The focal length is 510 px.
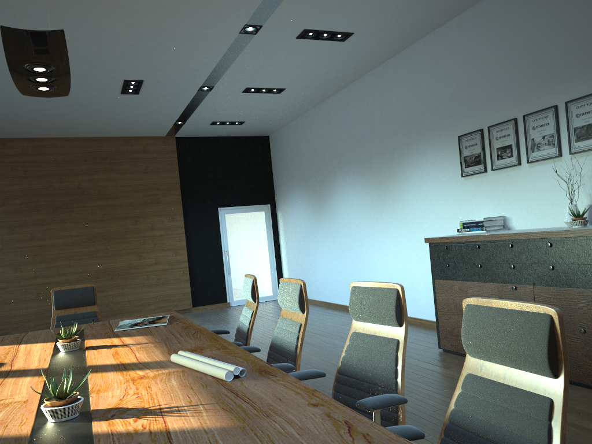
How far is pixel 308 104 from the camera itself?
30.2 feet

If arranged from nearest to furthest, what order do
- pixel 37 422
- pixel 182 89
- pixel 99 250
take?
pixel 37 422
pixel 182 89
pixel 99 250

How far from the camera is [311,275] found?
10205 millimetres

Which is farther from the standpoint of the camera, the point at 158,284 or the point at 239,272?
the point at 239,272

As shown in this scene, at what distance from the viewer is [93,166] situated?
33.0ft

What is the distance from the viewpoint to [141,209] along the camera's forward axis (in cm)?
1038

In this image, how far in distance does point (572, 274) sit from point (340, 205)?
5124 mm

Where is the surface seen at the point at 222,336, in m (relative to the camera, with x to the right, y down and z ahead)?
(-1.09, 1.36, 7.65)

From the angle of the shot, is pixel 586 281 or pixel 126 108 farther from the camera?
pixel 126 108

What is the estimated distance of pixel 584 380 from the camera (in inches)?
156

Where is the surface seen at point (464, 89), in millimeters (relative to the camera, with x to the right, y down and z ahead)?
(1927, -1781, 5857)

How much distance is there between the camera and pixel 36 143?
966 cm

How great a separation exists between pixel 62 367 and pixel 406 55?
578 centimetres

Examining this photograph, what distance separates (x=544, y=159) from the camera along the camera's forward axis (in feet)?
16.2

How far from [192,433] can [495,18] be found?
210 inches

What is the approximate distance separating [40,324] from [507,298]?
8.43m

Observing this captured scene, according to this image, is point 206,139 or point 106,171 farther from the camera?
point 206,139

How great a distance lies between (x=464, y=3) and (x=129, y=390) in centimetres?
530

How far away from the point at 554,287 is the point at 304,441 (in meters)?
3.37

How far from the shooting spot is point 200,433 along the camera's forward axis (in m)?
1.61

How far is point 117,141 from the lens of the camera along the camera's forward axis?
1022cm

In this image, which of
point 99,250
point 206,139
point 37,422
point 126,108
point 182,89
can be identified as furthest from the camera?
point 206,139

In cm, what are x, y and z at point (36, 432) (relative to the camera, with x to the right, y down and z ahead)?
(-90, 65, 179)
